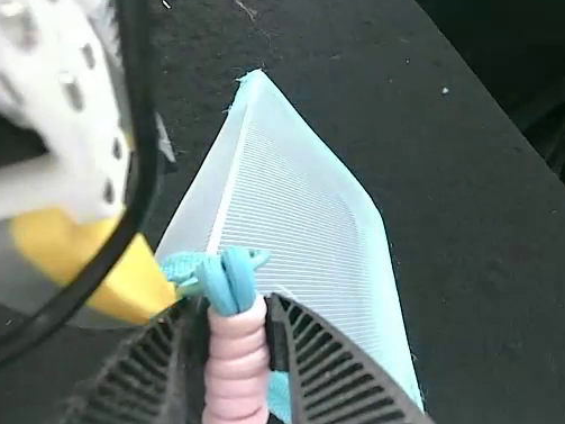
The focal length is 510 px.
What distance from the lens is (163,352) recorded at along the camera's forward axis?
10.3cm

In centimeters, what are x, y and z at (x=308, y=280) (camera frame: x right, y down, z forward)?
(1.4, 3.7, 26.8)

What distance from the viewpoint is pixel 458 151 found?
1.293 ft

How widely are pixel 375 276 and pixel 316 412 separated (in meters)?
0.220

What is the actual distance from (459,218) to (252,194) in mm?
167

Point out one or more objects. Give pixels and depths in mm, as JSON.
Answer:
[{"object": "pink bead", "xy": [233, 367], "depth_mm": 114}]

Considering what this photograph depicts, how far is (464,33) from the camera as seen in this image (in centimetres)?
64.3

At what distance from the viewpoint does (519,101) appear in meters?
0.646

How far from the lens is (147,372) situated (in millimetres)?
98

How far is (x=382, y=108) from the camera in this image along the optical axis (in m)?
0.385

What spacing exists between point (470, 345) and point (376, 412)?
0.257 metres

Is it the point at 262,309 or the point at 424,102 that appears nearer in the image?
the point at 262,309

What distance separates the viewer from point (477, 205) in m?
0.374

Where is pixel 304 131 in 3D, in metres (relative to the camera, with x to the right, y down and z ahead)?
(0.015, -0.052, 0.328)

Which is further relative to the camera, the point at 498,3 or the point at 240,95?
the point at 498,3

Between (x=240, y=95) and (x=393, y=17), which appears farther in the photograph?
(x=393, y=17)

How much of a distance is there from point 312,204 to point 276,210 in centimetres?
2.9

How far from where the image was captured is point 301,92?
0.363 m
